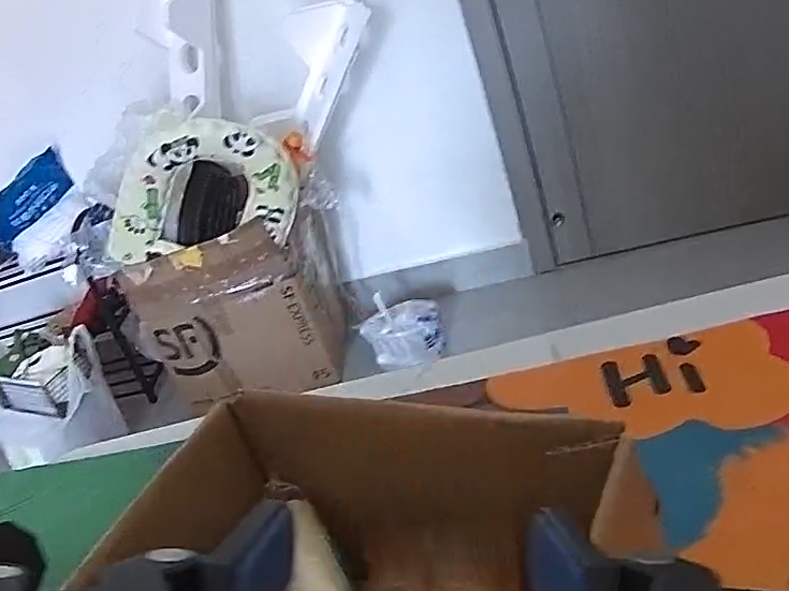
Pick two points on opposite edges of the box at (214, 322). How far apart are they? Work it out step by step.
True size ≈ 47.9 cm
Endpoints: (142, 342), (339, 290)
Size in pixels = √((339 - 142)² + (342 - 290)²) = 204 px
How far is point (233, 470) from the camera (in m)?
0.300
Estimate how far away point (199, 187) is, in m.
1.622
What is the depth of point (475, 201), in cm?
193.1
